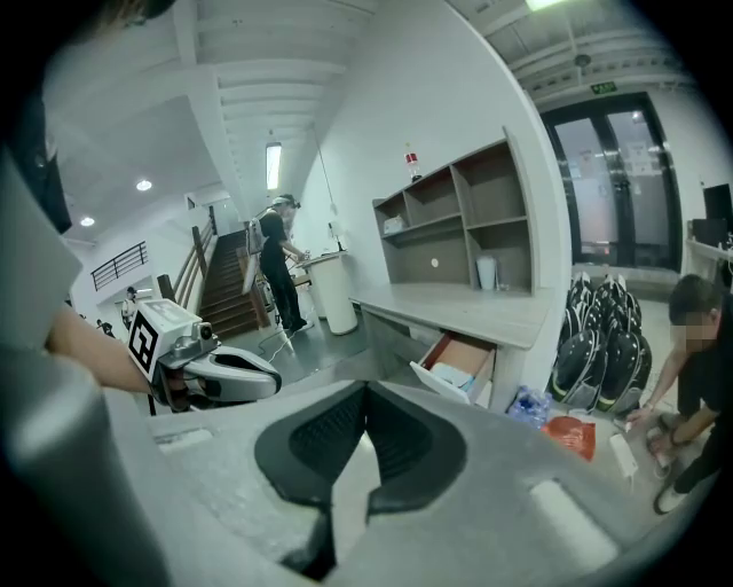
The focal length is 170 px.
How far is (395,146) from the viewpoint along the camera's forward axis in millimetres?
907

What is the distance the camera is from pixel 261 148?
1822 mm

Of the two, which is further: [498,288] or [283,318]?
[283,318]

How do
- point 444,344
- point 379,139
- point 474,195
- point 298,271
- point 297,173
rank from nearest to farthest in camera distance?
point 444,344
point 474,195
point 379,139
point 298,271
point 297,173

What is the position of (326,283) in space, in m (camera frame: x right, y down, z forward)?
(-0.387, -0.103, 1.559)

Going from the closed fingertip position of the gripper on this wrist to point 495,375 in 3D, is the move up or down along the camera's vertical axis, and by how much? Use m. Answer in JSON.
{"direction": "down", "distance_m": 0.187}

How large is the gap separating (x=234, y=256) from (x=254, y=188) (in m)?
1.927

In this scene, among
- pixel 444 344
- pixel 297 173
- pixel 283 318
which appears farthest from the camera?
pixel 297 173

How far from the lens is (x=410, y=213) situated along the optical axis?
88.3 centimetres

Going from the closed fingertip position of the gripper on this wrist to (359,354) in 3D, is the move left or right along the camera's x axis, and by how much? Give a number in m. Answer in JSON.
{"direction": "left", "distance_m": 0.070}

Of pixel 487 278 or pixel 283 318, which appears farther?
pixel 283 318

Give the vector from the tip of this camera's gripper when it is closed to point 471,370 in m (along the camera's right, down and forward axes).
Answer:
(0.320, 0.180, 0.354)

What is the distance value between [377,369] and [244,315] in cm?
255.6

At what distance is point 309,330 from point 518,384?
1.947 metres

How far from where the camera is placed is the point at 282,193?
327.9 centimetres

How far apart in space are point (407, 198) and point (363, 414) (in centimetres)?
99.8

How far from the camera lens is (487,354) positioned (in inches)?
18.42

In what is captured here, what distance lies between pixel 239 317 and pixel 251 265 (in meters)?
1.343

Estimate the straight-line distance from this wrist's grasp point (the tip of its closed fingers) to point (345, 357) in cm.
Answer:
125.7

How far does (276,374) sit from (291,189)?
420.1cm

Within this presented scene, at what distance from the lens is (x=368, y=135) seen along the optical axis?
3.498ft

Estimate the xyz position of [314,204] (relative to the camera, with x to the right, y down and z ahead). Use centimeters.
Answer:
(-86.2, -142.4, 247.6)

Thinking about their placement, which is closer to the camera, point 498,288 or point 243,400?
point 243,400

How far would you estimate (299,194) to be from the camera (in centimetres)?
301.7

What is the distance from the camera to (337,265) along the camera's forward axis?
5.137 feet

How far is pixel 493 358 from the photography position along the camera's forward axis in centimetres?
41.2

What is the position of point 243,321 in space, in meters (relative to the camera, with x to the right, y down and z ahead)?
(-2.114, 0.448, 2.516)
